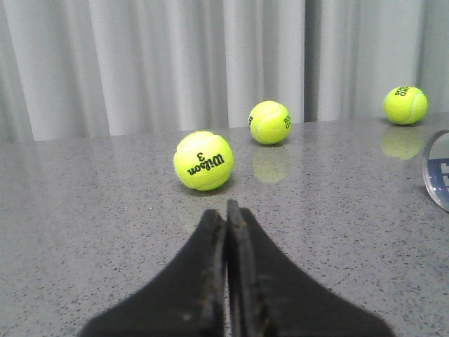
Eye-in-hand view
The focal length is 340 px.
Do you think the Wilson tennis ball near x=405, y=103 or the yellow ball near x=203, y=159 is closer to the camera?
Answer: The yellow ball
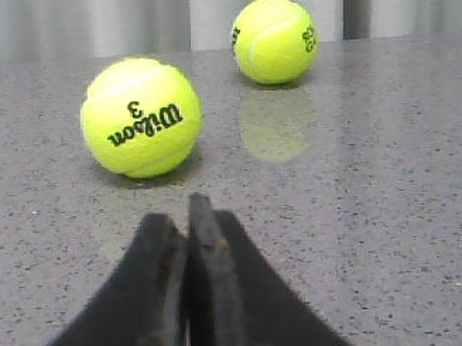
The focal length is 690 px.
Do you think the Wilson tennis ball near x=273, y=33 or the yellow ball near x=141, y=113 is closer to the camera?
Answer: The yellow ball
